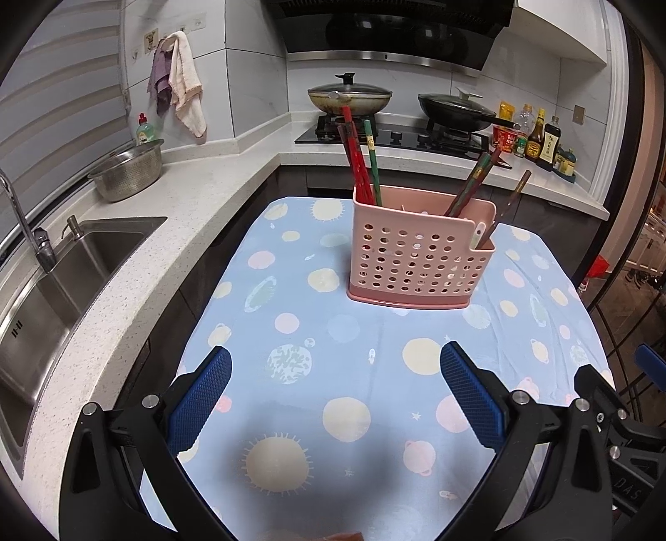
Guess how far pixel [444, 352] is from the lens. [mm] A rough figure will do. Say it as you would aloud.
one hundred seven millimetres
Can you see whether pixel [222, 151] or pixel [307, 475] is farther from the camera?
pixel [222, 151]
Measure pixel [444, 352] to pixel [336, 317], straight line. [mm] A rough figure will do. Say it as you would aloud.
two hundred twenty-eight millimetres
